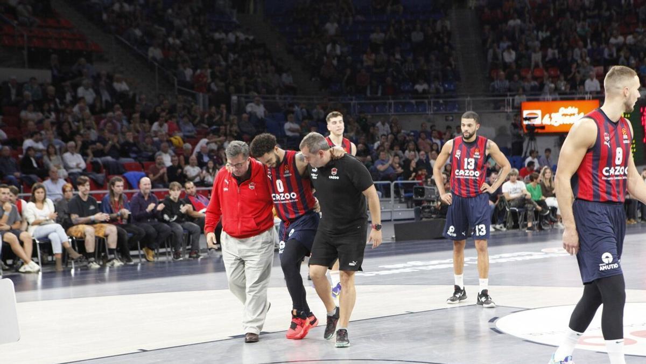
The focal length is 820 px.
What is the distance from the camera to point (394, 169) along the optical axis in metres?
20.4

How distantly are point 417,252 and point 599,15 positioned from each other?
17.4 m

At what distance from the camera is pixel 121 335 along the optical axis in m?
7.21

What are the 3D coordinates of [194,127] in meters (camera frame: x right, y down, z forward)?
(-3.22, -1.36, 20.53)

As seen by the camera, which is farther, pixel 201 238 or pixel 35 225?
pixel 201 238

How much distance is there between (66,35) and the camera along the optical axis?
863 inches

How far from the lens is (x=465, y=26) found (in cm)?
2928

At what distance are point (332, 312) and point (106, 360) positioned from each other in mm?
1875

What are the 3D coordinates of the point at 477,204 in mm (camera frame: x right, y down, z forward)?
(1595, 233, 8461)

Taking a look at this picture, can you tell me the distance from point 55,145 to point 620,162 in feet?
42.0

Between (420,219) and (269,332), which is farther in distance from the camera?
(420,219)

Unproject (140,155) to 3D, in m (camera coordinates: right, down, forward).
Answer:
(-3.87, -0.56, 17.45)

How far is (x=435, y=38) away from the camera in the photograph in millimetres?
28141

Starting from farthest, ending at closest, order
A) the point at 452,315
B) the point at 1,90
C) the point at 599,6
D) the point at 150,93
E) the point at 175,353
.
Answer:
the point at 599,6
the point at 150,93
the point at 1,90
the point at 452,315
the point at 175,353

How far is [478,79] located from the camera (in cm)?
2736

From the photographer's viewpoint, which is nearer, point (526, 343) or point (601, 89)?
point (526, 343)

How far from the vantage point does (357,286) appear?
10.0 metres

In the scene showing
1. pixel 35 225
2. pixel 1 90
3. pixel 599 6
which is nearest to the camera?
pixel 35 225

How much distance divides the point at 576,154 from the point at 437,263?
7.53m

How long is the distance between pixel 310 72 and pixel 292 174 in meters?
21.4

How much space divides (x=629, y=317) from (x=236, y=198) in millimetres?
3666

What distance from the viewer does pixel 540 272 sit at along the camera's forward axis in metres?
11.0

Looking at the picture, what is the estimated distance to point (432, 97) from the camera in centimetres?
2562
